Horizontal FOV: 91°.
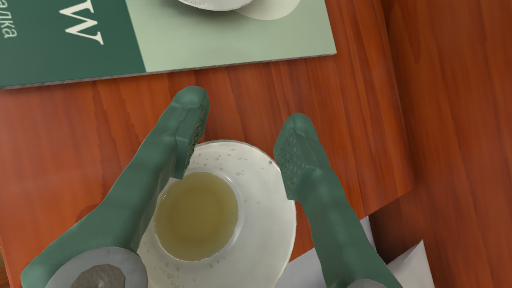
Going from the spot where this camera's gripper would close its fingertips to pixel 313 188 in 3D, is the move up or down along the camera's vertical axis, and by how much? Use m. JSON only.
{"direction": "down", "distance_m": 0.028}

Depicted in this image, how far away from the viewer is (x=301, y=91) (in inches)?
11.22

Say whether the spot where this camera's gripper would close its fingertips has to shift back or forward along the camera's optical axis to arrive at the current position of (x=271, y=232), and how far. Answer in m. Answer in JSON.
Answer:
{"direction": "forward", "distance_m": 0.064}

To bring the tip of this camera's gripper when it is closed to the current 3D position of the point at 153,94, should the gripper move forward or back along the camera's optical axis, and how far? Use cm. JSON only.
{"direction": "forward", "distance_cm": 6.4}

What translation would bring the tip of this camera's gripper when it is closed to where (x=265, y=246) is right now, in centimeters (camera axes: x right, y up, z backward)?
(1.4, -9.0, -6.3)

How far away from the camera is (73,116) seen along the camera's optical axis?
6.73 inches

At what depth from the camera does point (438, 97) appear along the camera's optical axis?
35.6 cm

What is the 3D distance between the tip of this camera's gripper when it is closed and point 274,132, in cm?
12.8

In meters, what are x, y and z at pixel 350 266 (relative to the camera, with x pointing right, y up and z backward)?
(0.028, -0.036, -0.075)

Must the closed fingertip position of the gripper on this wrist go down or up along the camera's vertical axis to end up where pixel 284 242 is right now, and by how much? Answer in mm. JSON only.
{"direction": "down", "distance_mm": 82}

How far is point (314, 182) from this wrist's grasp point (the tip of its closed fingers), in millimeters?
51

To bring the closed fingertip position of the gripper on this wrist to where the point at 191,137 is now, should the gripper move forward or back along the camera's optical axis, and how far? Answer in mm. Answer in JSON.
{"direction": "back", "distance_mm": 37}

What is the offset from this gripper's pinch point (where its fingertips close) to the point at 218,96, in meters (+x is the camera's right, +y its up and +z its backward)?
(-0.028, 0.033, -0.094)

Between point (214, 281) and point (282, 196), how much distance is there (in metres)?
0.080

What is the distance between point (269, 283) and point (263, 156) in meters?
0.086

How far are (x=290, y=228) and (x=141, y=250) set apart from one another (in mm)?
101

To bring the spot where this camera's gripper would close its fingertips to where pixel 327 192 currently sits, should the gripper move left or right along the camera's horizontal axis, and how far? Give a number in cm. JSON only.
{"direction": "right", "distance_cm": 3.4}

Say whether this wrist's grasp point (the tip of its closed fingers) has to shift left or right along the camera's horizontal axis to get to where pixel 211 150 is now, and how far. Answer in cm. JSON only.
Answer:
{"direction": "left", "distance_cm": 2.5}

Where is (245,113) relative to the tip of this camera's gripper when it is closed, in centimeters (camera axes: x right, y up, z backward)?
(-0.4, 2.0, -10.8)

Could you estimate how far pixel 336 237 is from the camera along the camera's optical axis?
0.084m
